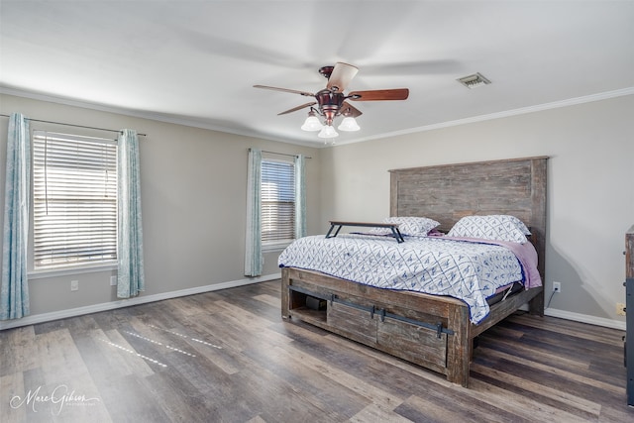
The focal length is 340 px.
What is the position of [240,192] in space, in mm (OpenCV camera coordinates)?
(-1193, -292, 5211)

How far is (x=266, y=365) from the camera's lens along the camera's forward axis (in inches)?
104

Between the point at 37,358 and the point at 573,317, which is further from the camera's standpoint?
the point at 573,317

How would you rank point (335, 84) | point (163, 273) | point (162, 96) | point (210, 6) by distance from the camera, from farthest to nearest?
1. point (163, 273)
2. point (162, 96)
3. point (335, 84)
4. point (210, 6)

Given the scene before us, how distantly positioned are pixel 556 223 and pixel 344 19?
3248 millimetres

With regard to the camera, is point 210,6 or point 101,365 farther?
point 101,365

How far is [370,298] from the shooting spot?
2.89 m

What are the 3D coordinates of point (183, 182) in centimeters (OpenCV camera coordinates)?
(-183, -39, 461)

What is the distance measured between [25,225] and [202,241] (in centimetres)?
196

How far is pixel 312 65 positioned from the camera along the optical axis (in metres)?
2.72

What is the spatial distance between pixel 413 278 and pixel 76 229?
12.1 feet

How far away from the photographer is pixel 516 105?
12.4 feet

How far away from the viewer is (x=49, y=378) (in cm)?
242

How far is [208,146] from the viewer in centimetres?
485

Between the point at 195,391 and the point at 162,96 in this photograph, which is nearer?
the point at 195,391

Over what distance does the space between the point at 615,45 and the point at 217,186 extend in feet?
14.8

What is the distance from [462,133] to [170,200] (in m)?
3.98

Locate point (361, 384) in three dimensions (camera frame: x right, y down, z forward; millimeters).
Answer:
(308, 1209, 2340)

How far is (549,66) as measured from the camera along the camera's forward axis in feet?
9.04

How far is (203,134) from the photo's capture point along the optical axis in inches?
189

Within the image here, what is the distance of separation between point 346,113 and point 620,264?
10.3 feet

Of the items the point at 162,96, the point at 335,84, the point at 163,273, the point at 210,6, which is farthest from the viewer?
the point at 163,273

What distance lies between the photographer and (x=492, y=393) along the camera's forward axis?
7.30 ft
